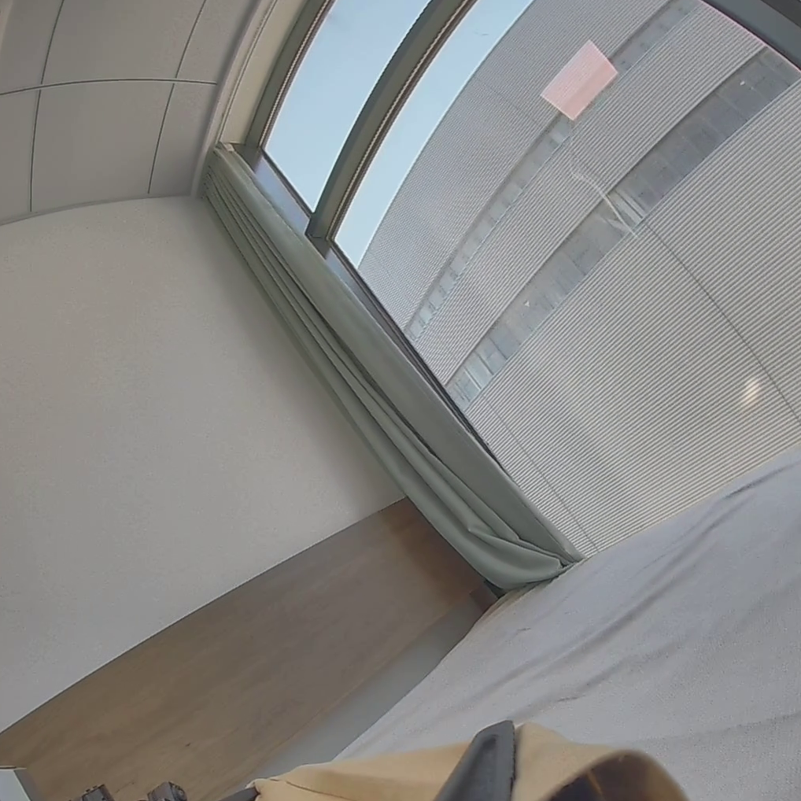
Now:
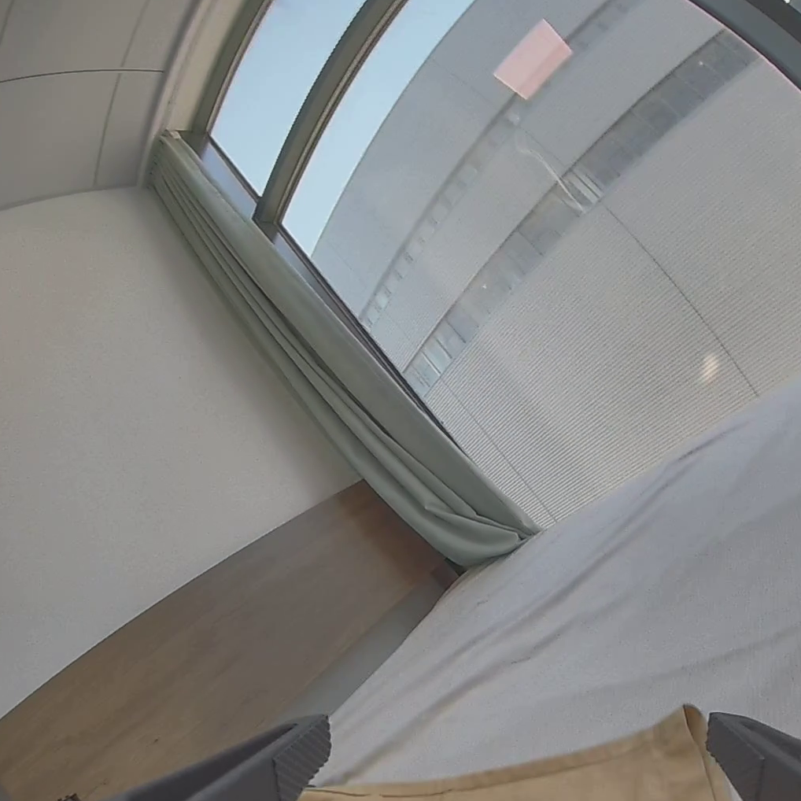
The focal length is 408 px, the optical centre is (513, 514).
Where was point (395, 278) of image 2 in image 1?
[440, 294]
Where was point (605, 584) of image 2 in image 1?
[655, 626]
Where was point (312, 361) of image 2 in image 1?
[362, 378]
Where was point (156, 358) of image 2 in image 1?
[207, 367]
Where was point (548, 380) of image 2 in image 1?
[597, 408]
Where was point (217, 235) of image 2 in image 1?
[269, 247]
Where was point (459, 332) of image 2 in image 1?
[501, 348]
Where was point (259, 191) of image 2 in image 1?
[312, 207]
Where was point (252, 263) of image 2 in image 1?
[302, 275]
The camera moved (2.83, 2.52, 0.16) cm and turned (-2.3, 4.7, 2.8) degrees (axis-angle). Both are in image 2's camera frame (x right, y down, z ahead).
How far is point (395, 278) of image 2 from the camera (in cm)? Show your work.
In image 1: (440, 294)
Lens distortion: too large to triangulate
Depth ≈ 115.4 cm
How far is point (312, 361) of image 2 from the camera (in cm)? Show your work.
In image 1: (362, 378)
Lens distortion: too large to triangulate
Depth ≈ 118.1 cm
